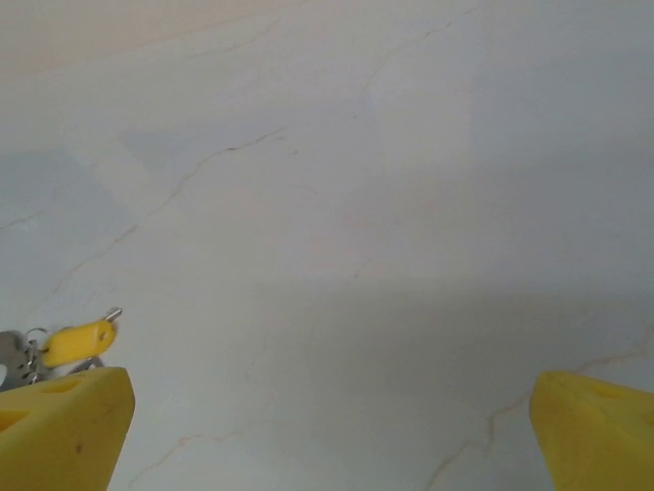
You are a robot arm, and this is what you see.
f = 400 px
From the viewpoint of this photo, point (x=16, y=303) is 0.29 metres away.
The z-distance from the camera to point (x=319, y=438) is 0.17 metres.
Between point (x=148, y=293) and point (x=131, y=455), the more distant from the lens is point (x=148, y=293).
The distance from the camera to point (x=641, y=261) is 0.18 metres.
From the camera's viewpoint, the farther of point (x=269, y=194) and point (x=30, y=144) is point (x=30, y=144).
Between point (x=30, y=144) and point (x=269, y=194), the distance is 0.33 metres.
